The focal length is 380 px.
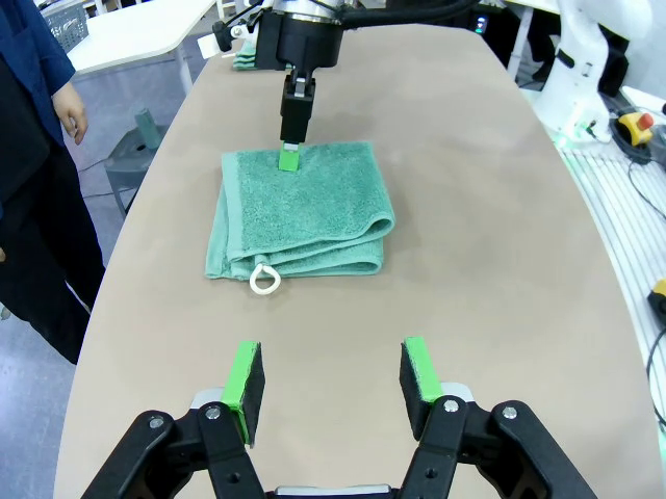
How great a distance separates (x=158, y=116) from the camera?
82.87 inches

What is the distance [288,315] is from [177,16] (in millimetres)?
1057

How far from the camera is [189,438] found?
9.0cm

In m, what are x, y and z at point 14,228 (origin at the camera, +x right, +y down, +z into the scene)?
(-0.591, -0.052, 0.523)

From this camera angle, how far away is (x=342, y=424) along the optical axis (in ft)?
0.948

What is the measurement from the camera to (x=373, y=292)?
0.361 m

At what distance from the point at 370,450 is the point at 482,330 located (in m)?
0.152

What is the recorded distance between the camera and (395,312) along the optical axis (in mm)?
348

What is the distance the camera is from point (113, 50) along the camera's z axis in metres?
0.799

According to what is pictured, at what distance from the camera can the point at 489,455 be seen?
0.091 m

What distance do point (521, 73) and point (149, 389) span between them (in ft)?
8.342

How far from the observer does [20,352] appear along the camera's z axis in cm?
119.7

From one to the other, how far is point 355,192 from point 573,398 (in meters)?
0.311

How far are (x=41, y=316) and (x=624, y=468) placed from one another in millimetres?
1001

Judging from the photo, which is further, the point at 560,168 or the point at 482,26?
the point at 482,26

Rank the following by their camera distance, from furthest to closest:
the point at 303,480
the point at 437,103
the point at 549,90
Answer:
the point at 549,90, the point at 437,103, the point at 303,480

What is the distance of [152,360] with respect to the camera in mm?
320

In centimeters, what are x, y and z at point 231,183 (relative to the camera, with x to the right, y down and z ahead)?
(-11.6, -8.4, 42.0)

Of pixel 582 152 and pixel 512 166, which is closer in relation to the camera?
pixel 512 166

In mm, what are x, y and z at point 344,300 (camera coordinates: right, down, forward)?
(12, 42, 355)

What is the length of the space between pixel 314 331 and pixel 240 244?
0.383ft

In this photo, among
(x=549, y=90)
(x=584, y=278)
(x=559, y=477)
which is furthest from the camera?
(x=549, y=90)

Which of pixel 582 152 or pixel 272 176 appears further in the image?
pixel 582 152
